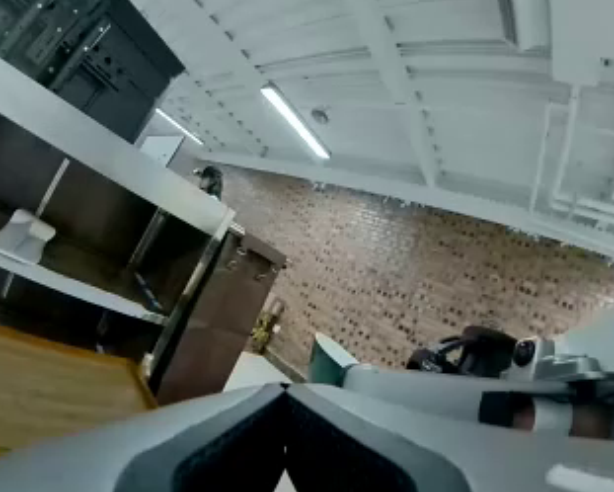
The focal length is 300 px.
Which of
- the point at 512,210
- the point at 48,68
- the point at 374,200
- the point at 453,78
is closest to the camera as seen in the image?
the point at 48,68

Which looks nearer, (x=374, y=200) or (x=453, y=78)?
(x=453, y=78)

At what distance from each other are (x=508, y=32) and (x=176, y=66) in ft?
5.485

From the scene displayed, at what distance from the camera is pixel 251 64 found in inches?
119.66

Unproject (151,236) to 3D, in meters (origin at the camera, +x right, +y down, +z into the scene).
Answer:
(-0.546, -0.034, 0.963)

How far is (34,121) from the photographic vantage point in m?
0.367

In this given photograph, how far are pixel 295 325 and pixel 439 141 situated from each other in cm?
260.4

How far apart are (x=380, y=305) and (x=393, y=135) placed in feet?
6.146

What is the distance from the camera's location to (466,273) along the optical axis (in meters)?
2.831

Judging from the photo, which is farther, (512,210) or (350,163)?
(350,163)

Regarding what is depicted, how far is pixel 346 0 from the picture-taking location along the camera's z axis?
163.1cm

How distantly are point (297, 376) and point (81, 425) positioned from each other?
3.063 metres

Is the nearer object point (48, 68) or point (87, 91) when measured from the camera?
point (48, 68)

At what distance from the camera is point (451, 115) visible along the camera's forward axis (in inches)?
96.25

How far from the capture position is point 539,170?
77.67 inches

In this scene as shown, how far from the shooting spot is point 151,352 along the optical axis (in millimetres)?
637

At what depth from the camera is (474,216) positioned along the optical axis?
294.6cm

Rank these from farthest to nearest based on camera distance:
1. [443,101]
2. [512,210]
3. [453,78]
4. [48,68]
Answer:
[512,210]
[443,101]
[453,78]
[48,68]

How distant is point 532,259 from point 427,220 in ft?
3.817

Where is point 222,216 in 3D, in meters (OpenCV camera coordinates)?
(-0.199, -0.070, 0.679)

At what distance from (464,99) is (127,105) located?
8.057ft

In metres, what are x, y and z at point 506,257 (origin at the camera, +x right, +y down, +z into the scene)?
(1.985, 0.120, 2.698)

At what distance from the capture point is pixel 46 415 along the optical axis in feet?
1.024
